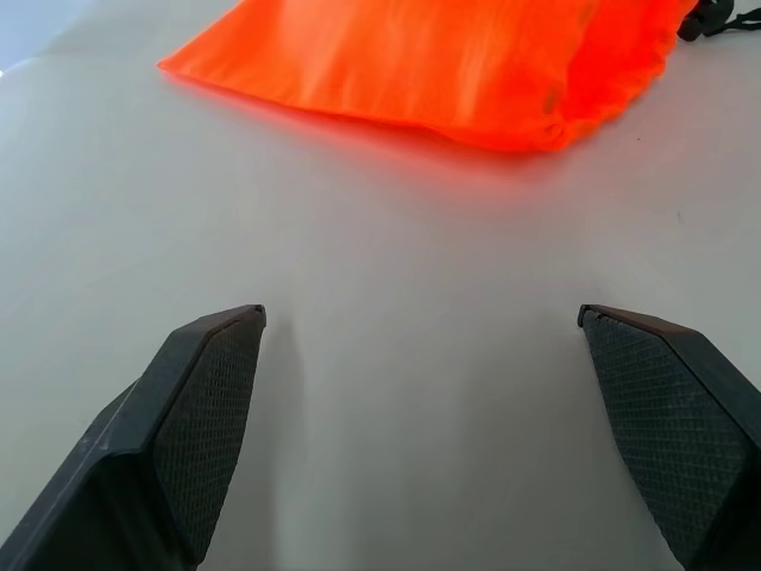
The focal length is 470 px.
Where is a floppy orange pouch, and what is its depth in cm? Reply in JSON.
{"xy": [495, 74], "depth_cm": 12.6}
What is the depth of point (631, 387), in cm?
8.1
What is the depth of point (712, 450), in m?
0.061
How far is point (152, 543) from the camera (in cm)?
6.1
